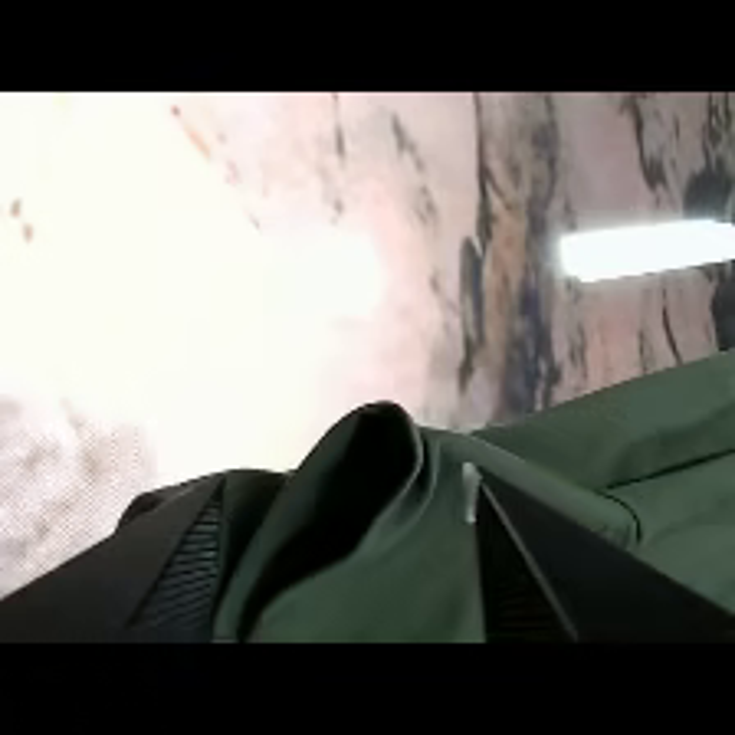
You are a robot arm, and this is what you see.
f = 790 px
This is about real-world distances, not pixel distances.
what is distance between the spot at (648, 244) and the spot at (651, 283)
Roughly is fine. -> 23mm.
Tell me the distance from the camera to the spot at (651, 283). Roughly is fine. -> 457mm.
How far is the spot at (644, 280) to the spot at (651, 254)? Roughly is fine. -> 17mm.
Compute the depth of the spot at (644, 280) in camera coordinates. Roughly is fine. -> 454mm.
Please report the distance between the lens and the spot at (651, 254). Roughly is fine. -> 459mm.
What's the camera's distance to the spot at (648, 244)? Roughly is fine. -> 458mm.
